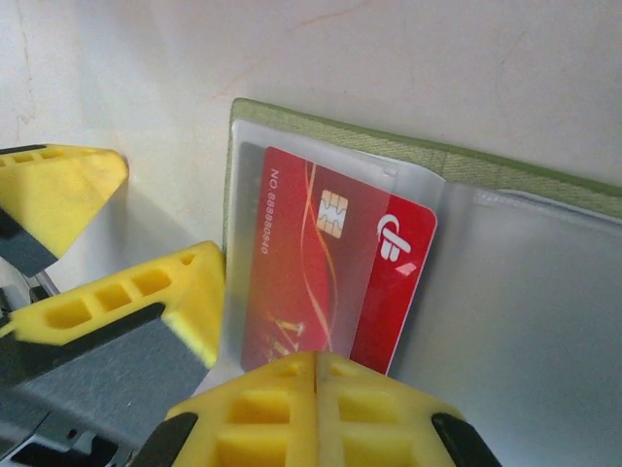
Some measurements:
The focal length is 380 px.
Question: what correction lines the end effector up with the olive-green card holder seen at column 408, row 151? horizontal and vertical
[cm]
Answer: 2.3 to the right, 4.8 up

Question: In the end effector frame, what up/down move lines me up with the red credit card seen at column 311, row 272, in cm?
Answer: 0.9 up

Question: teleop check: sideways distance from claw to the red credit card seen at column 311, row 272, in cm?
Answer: 0.1 to the left

